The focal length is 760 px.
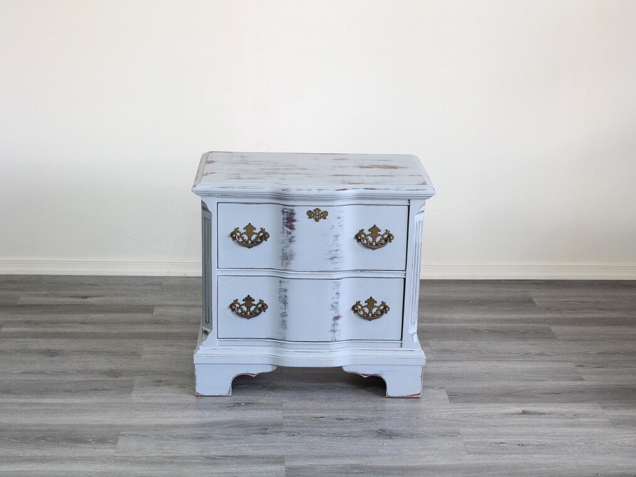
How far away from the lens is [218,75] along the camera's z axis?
10.1 feet

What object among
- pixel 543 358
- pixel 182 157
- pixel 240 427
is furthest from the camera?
pixel 182 157

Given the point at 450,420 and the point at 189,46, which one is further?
the point at 189,46

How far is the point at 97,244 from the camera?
3273 mm

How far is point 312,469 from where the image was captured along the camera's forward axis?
205 cm

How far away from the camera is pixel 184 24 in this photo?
3.03m

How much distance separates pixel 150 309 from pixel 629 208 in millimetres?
2090

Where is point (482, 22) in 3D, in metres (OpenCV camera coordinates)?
(0.66, -0.87, 3.07)

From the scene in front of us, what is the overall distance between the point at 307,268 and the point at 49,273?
150 cm

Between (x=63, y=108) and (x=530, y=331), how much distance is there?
6.70 feet

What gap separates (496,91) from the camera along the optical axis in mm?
3156

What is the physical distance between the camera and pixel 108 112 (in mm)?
3109

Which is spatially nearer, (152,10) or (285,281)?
(285,281)

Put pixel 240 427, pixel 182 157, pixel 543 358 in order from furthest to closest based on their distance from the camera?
pixel 182 157, pixel 543 358, pixel 240 427

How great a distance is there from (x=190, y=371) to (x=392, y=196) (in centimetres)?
90

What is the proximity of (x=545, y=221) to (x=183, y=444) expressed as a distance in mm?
1935

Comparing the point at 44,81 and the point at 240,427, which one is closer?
the point at 240,427

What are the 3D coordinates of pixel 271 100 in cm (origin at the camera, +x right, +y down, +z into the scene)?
(-19, -57, 312)

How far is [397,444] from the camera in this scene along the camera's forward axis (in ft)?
7.11

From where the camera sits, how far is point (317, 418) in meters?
2.28

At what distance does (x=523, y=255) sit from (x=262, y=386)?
148 centimetres

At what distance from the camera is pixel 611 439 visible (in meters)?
2.20

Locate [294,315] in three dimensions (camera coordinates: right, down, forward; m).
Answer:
(-0.07, 0.23, 2.32)
